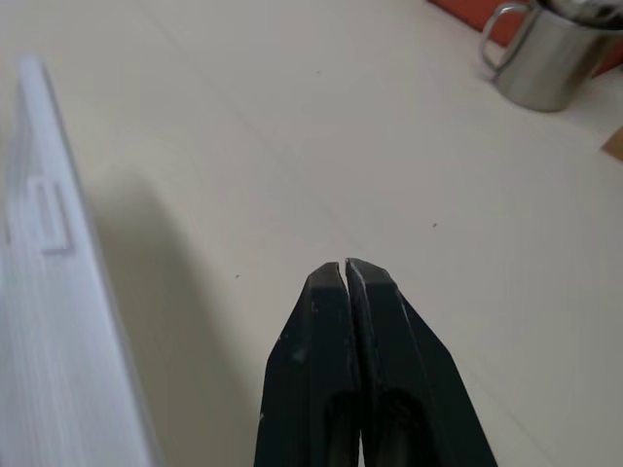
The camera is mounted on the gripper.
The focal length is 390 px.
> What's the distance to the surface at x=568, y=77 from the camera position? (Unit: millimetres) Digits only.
336
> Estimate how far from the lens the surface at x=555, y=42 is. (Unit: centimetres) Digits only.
31.8
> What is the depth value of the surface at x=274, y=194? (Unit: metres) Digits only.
0.257
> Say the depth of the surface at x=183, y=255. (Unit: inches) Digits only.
8.6
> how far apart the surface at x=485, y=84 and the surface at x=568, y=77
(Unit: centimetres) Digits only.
7.0
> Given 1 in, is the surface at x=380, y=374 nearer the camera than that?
no
